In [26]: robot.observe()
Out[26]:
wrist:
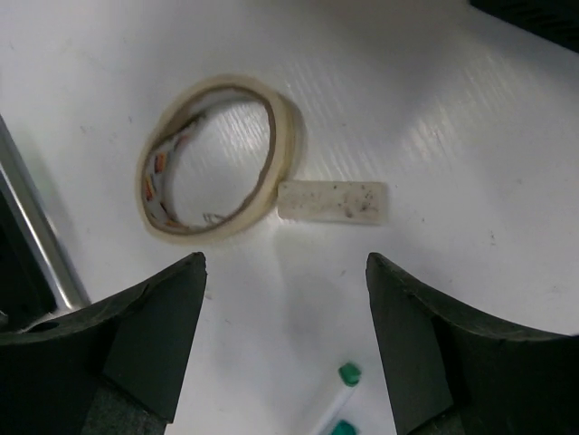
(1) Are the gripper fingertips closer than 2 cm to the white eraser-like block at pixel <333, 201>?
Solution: No
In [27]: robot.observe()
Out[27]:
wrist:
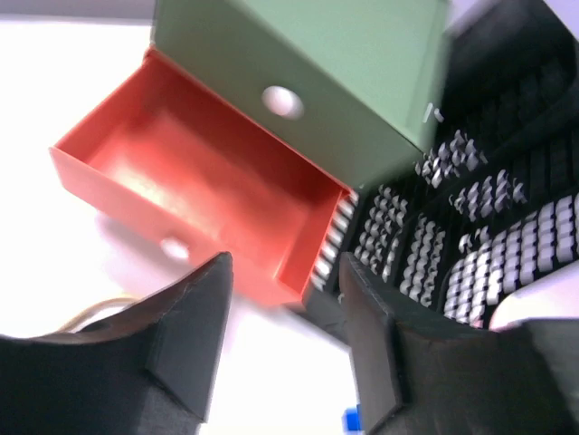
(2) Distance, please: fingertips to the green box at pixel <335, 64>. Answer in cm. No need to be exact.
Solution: ~14 cm
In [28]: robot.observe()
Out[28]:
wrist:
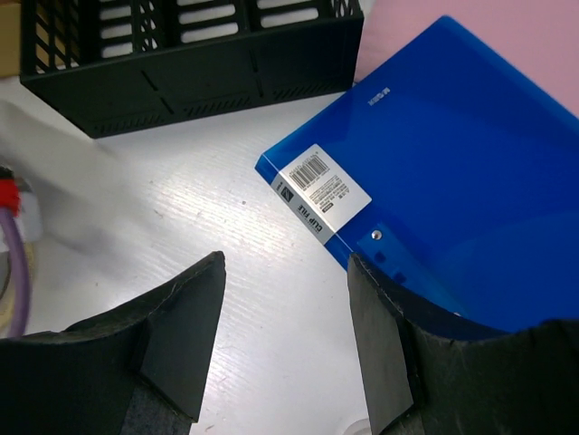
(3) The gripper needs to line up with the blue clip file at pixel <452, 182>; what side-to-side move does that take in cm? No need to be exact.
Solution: Right 14 cm
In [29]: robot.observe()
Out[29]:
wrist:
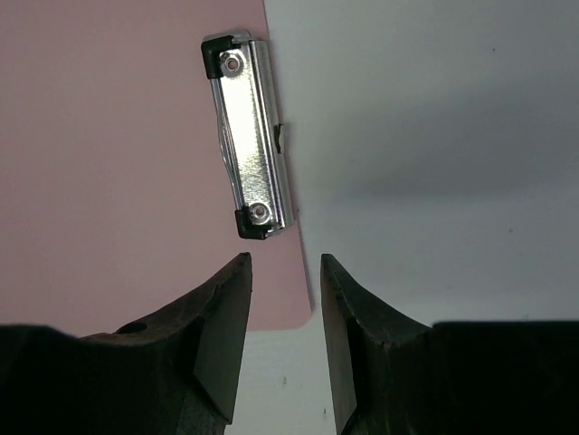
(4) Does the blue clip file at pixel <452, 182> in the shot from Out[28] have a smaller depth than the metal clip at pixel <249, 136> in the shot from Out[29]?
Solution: No
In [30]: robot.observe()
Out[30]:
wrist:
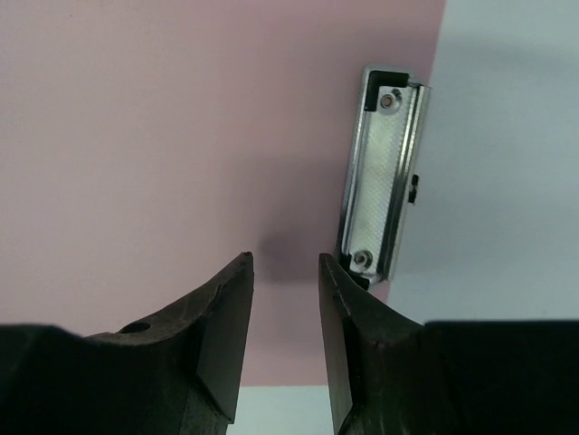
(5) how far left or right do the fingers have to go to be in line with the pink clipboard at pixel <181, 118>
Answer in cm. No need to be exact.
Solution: Left 4 cm
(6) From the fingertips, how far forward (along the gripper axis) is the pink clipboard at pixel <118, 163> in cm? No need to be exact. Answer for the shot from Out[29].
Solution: ~6 cm
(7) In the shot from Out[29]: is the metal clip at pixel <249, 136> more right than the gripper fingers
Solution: No
